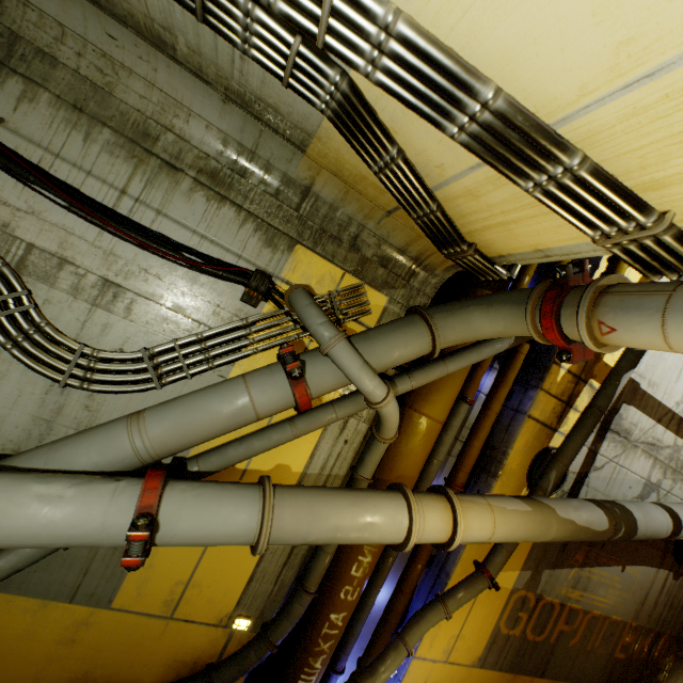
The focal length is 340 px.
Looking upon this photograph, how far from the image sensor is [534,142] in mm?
1814

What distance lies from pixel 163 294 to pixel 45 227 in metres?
1.12

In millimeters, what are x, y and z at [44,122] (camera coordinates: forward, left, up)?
(3041, 2647, 1953)

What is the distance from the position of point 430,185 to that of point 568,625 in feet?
26.4

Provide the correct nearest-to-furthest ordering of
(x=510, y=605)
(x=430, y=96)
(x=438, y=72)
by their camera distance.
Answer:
(x=438, y=72) → (x=430, y=96) → (x=510, y=605)

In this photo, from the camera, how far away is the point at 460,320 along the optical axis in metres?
3.71

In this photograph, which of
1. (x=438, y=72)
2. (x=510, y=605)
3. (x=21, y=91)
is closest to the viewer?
(x=438, y=72)

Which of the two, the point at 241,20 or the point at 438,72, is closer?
the point at 438,72

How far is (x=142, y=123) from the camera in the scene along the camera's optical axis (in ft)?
10.7

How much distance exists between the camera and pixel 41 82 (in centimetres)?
300

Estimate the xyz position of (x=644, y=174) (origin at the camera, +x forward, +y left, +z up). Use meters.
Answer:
(1.87, -1.65, 0.91)

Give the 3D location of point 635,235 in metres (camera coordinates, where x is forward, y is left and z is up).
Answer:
(2.09, -1.80, 0.65)

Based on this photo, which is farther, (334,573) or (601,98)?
(334,573)

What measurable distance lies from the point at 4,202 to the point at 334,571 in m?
5.24

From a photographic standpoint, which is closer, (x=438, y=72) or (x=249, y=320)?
(x=438, y=72)

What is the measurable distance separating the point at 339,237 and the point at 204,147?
1.65 metres

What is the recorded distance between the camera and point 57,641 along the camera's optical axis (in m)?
3.57

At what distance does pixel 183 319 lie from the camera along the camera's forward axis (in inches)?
141

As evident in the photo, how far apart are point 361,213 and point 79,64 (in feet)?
9.48

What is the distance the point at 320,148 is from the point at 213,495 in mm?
3190

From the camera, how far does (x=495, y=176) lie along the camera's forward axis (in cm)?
242

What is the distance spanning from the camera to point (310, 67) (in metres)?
2.15

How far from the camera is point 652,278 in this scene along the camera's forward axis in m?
2.41
